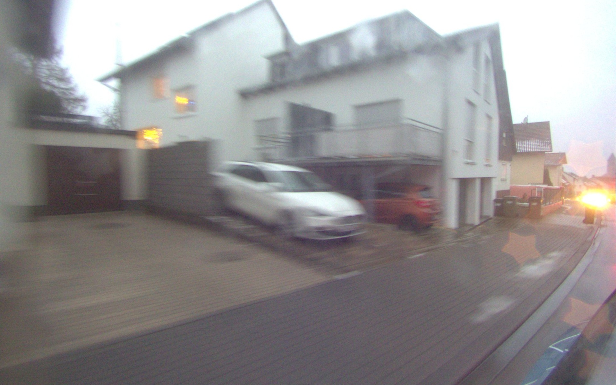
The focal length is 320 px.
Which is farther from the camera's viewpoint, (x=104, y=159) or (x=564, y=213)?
(x=564, y=213)

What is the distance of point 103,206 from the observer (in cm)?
1099

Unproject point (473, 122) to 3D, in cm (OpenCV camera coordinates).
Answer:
(675, -257, 1269)

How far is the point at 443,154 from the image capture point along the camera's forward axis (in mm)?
10600

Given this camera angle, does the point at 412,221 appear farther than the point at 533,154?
No

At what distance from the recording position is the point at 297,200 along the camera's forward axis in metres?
6.62

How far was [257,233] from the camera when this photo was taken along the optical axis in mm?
7046

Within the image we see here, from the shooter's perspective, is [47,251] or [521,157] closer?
[47,251]

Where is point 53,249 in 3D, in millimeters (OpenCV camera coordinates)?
(-4608, 1079, 5850)

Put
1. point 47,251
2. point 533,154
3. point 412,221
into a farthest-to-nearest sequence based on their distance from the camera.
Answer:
1. point 533,154
2. point 412,221
3. point 47,251

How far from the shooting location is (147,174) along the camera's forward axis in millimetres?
11638

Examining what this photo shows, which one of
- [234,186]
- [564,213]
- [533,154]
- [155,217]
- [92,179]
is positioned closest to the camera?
[234,186]

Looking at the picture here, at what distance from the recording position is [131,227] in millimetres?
8248

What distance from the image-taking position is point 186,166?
935 cm

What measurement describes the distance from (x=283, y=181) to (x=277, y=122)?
8016 mm

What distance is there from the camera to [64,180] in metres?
10.2

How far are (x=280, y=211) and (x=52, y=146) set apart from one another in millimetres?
8203

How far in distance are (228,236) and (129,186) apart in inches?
246

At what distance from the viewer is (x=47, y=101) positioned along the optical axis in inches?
1349

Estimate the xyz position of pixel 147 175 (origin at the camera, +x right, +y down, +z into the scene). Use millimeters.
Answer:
(-5720, -477, 11631)

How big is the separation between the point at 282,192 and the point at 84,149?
7.84 m

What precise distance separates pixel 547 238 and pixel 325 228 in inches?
306

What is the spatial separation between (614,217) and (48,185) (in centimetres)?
2603
